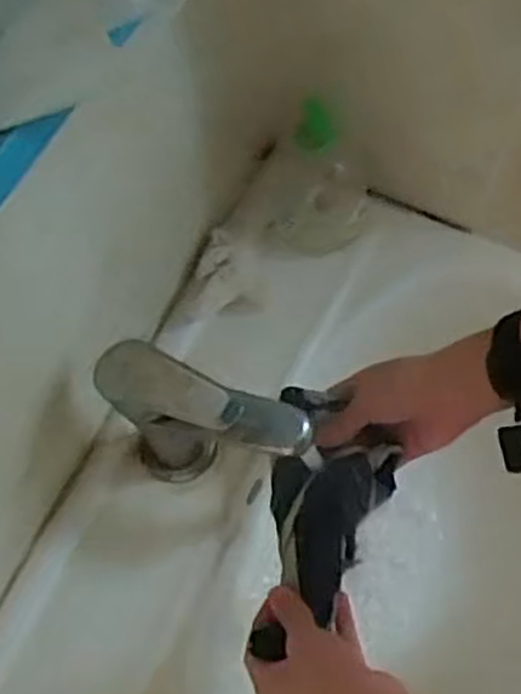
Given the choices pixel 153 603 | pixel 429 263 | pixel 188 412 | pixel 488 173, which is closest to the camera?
pixel 188 412

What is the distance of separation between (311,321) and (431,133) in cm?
25.8

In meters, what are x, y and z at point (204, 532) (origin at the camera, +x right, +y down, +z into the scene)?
(-0.041, 0.142, 0.685)

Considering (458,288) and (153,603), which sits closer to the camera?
(153,603)

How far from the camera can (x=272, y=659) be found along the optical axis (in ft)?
1.912

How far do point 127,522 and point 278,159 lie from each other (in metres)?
0.348

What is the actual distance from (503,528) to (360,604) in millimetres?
160

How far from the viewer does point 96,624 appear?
0.656 metres

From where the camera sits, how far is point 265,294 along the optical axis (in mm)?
750

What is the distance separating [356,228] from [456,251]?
92 millimetres

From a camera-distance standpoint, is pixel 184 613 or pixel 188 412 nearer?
pixel 188 412

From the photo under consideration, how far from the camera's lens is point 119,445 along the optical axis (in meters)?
0.704

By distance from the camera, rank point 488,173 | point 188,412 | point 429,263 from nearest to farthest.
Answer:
point 188,412 < point 429,263 < point 488,173

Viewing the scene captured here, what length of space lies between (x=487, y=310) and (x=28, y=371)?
39.8 centimetres

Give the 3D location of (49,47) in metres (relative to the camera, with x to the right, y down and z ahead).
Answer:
(-0.067, -0.097, 0.288)

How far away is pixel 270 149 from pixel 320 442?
0.304 meters

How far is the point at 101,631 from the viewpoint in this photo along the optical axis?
0.656 m

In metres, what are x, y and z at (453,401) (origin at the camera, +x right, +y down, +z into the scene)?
(0.135, 0.038, 0.594)

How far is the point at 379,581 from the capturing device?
0.805 metres

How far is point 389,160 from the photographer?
88.8 cm

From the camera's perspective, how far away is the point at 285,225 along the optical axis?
30.57 inches

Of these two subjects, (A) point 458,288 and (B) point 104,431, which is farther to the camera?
(A) point 458,288

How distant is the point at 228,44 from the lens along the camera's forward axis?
71.1cm
